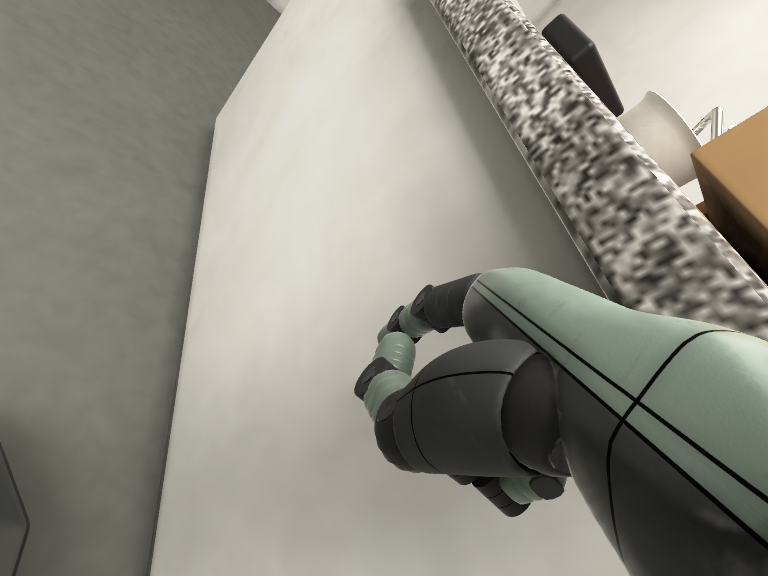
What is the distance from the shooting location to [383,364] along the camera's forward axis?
167mm

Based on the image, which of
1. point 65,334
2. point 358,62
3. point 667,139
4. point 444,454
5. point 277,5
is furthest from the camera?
point 277,5

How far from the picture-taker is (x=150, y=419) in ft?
2.561

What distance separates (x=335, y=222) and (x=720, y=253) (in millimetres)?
436

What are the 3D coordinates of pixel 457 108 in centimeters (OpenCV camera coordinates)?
(8.4, -20.5, 42.3)

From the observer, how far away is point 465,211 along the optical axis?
0.368 metres

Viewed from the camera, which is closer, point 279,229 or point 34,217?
point 279,229

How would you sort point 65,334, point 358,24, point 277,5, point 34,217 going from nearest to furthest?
point 358,24 → point 65,334 → point 34,217 → point 277,5

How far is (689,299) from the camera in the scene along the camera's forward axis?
0.595 ft

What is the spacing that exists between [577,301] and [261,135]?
968mm

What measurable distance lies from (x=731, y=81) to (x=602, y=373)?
257.8cm

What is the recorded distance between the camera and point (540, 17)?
2796 millimetres

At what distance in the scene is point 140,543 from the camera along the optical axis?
672 millimetres

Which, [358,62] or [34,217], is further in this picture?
[34,217]

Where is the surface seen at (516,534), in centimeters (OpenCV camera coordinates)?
(8.9, 16.6, 25.0)

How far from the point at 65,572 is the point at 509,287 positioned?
2.800 feet

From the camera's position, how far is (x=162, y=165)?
1142 millimetres

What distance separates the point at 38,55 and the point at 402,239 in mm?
1290

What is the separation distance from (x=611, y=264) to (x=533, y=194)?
12.7cm

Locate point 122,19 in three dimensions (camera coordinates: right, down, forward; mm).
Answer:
(-948, -974, 1347)

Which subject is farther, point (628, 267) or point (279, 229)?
point (279, 229)

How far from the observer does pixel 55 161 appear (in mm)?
912

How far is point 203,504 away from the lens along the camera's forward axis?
566 millimetres
